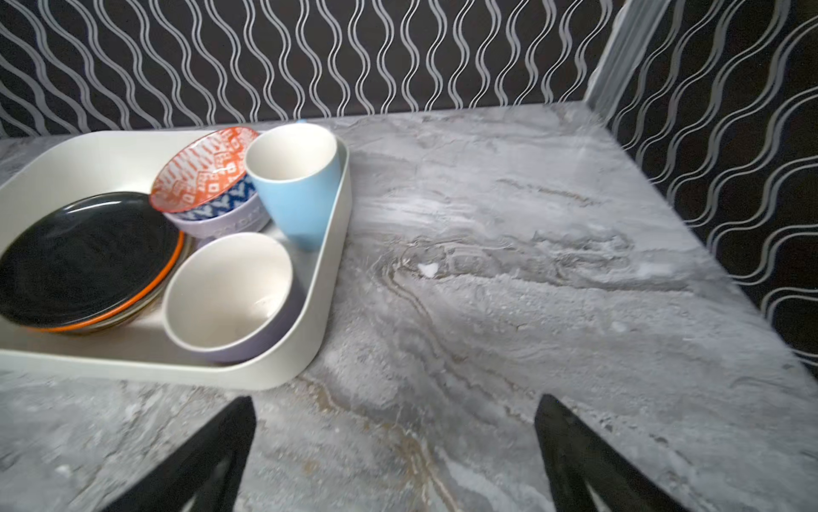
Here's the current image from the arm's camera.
measured fingertip distance to the light-blue mug at (296, 199) - 19.8 cm
fingertip-to-lavender mug at (230, 292) distance - 21.1 cm
the plain orange plate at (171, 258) side relative to gripper (left/right) - Left
the plain orange plate z-depth - 30.0 cm
the lavender bowl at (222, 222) horizontal side vs hand - Left
